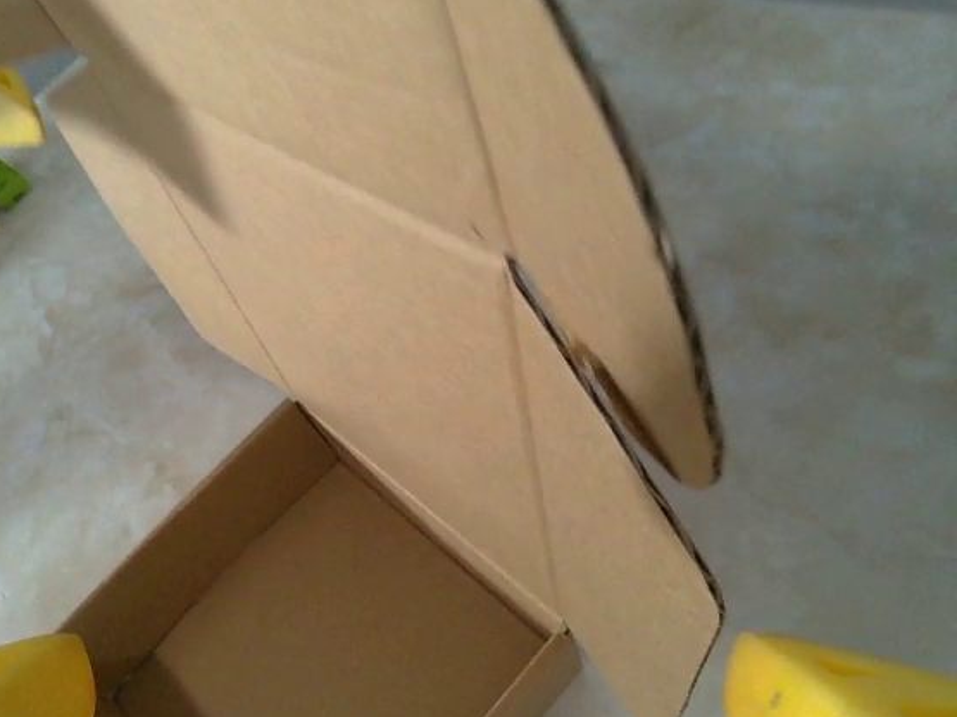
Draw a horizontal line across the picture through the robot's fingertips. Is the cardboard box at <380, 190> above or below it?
Above.
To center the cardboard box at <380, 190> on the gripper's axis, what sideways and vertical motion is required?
Left 0.4 centimeters and up 5.7 centimeters.
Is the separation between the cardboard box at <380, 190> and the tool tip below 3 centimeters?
No.
